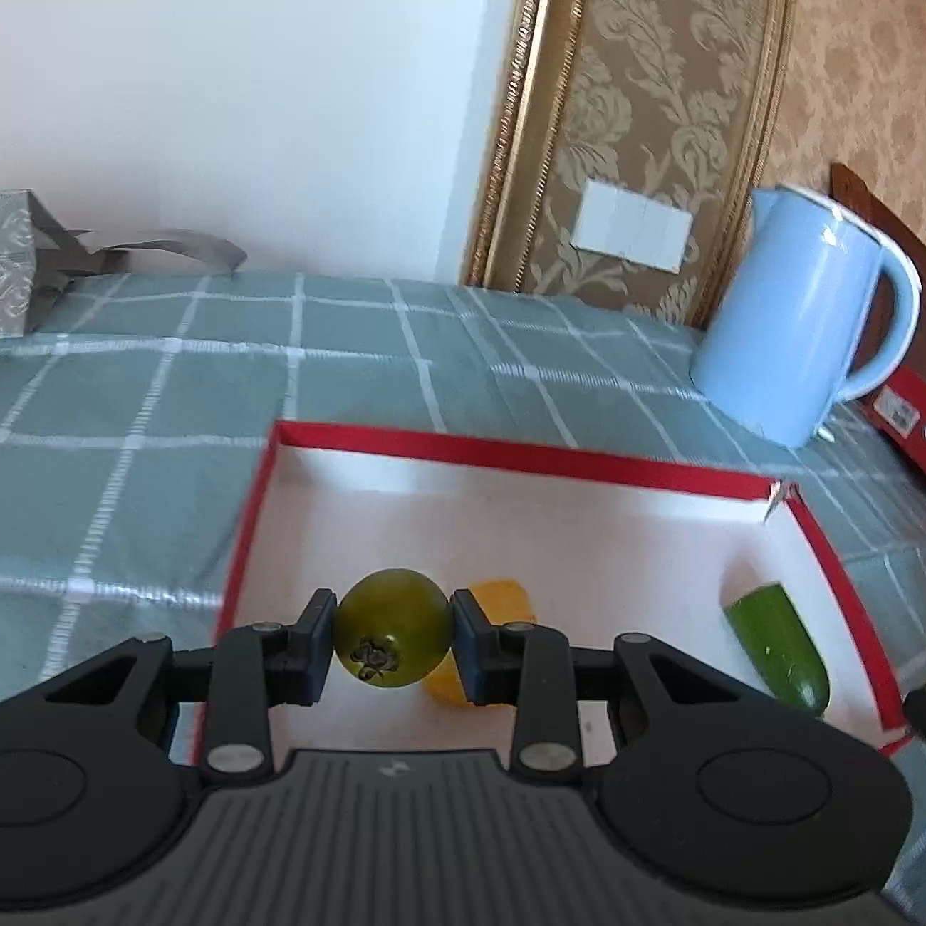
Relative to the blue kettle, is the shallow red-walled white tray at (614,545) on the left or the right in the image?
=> Left
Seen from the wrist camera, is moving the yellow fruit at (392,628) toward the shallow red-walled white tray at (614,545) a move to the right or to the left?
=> Right
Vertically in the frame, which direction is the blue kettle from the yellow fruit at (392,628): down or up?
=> Up
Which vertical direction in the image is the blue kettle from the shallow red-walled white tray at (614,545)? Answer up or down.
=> Up
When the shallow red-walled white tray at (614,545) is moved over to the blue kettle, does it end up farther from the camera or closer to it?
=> Farther
